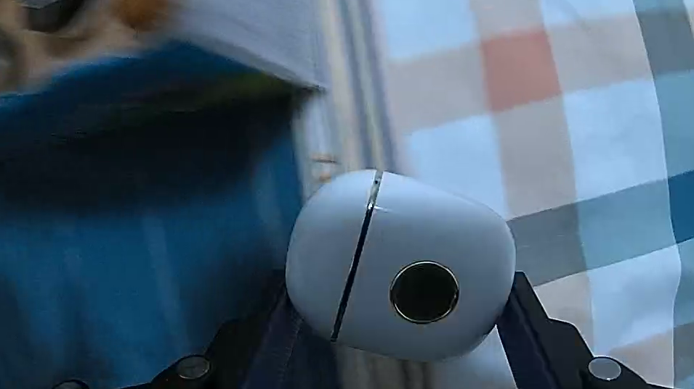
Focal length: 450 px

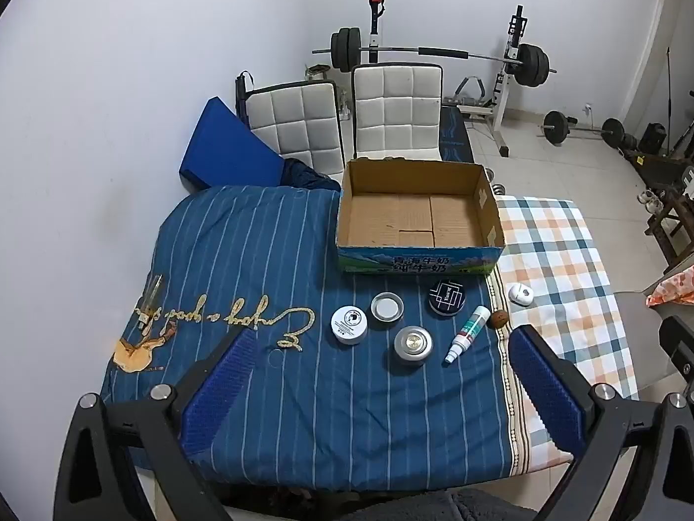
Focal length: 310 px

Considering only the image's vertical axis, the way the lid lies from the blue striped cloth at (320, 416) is up.
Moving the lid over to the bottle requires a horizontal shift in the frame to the right.
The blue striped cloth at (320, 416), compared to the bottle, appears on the left side in the image.
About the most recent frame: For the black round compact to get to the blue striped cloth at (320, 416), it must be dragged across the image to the left.
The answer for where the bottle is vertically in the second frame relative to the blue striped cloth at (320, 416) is up.
